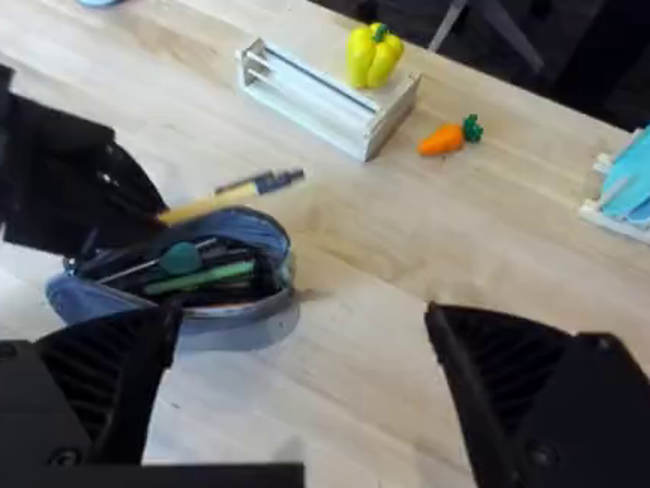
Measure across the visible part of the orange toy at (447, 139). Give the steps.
True size ≈ 7.7 cm
Edges: (419, 151), (480, 126)
Apparent size = √((480 − 419)² + (151 − 126)²) = 66 px
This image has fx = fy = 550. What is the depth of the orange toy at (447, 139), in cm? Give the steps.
Depth = focal length × true size / apparent size = 550 × 7.7 / 66 = 64.2 cm
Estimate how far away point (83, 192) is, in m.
0.308
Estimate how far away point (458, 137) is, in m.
0.630
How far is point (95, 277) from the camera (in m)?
0.501
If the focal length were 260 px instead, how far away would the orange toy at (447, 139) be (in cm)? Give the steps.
Depth = focal length × true size / apparent size = 260 × 7.7 / 66 = 30.3 cm
